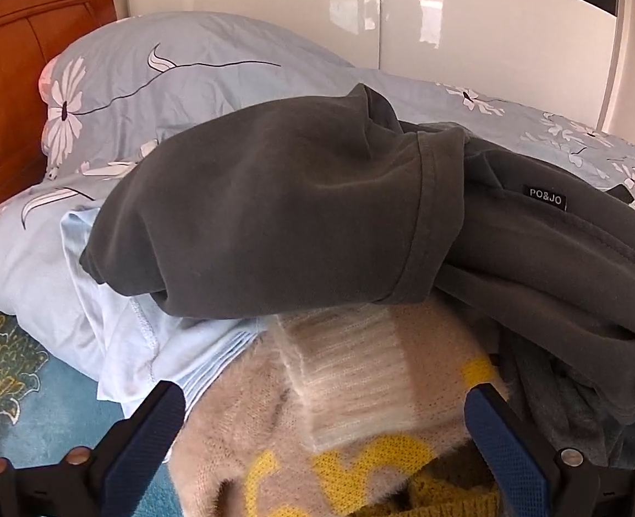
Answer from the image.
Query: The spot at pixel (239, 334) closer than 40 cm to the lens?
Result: yes
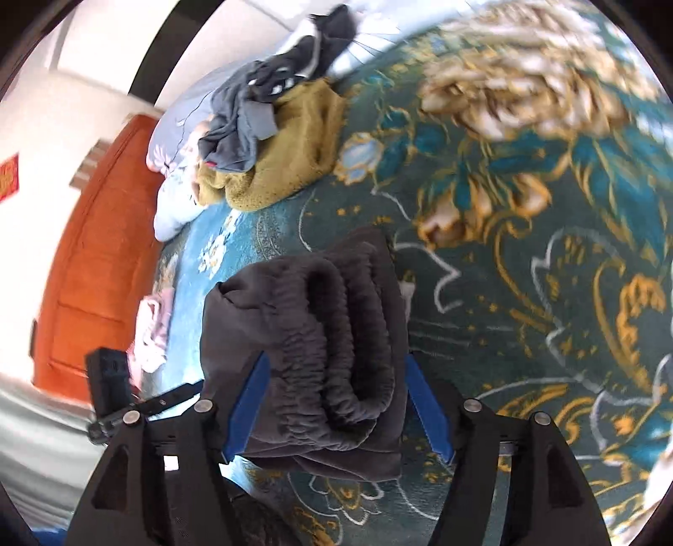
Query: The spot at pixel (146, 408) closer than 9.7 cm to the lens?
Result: no
